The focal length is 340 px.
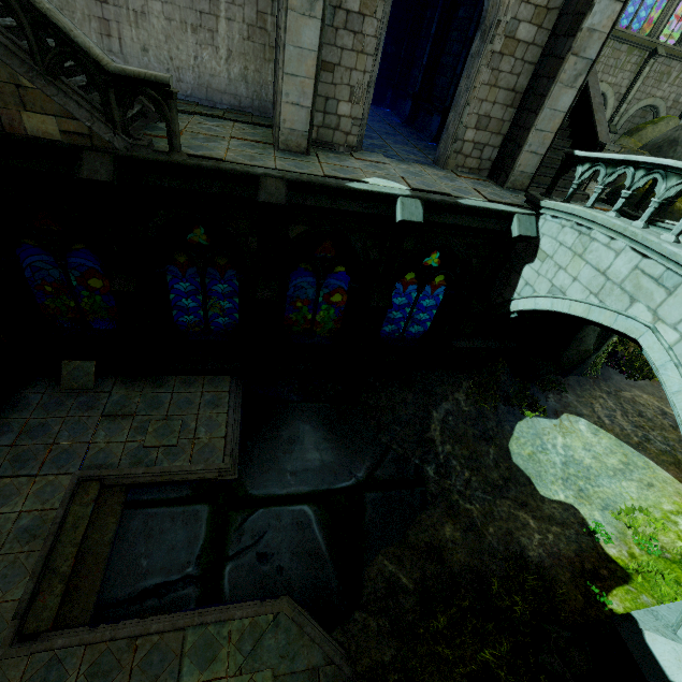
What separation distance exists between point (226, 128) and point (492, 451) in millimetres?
12092

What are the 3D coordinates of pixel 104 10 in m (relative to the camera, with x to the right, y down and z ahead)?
(-6.22, -8.71, 9.07)

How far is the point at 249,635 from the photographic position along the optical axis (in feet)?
21.1

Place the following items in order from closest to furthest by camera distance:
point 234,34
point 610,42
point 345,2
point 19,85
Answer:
1. point 19,85
2. point 345,2
3. point 234,34
4. point 610,42

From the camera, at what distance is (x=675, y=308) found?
6.04 meters

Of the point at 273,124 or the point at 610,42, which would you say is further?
the point at 610,42

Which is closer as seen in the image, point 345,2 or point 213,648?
point 213,648

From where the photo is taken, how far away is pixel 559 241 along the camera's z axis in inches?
331

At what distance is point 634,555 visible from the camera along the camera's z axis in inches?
336

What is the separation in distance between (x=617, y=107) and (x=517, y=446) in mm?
28154

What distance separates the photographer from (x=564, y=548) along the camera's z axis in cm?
861

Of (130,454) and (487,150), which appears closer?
(130,454)

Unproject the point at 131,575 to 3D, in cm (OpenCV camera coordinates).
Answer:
(-427, 477, 701)

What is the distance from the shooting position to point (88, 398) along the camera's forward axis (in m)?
9.42

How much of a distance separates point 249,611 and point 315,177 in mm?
8971

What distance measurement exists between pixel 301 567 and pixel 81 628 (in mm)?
4064

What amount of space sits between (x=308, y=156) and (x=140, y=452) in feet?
28.2

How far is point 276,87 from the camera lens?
8935mm

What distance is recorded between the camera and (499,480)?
10081 millimetres

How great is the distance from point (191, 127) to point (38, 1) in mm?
3606

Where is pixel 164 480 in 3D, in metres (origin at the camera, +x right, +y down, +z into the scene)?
(-4.27, 3.39, 8.34)

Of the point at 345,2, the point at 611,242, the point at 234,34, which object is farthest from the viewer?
the point at 234,34

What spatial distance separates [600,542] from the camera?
8.80m
